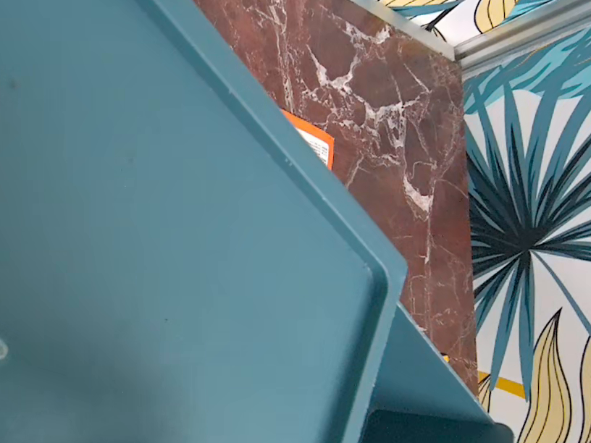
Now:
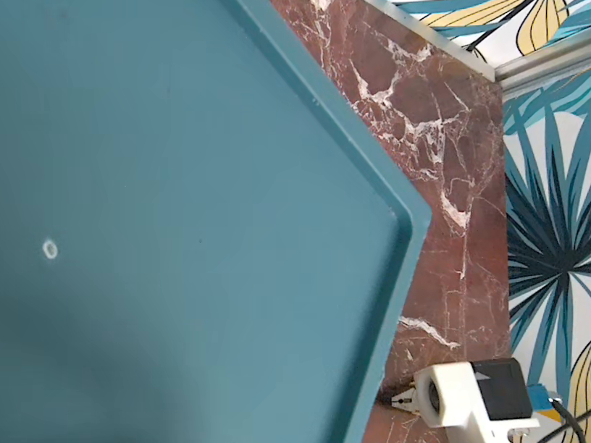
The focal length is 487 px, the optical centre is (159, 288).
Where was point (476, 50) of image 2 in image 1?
[435, 29]
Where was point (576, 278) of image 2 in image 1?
[537, 256]
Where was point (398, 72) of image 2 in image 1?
[357, 55]
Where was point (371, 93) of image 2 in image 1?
[330, 79]
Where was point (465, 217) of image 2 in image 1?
[428, 201]
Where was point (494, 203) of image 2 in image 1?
[456, 184]
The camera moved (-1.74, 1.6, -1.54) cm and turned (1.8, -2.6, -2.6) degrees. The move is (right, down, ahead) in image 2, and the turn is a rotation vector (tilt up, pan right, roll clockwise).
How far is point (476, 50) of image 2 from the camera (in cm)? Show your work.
In image 1: (435, 29)
Lens distortion: small, but non-square pixels can throw off triangulation
Depth by eye: about 67.9 cm
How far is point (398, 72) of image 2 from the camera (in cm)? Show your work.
In image 1: (357, 55)
Lens distortion: small, but non-square pixels can throw off triangulation
Depth by eye: about 55.8 cm
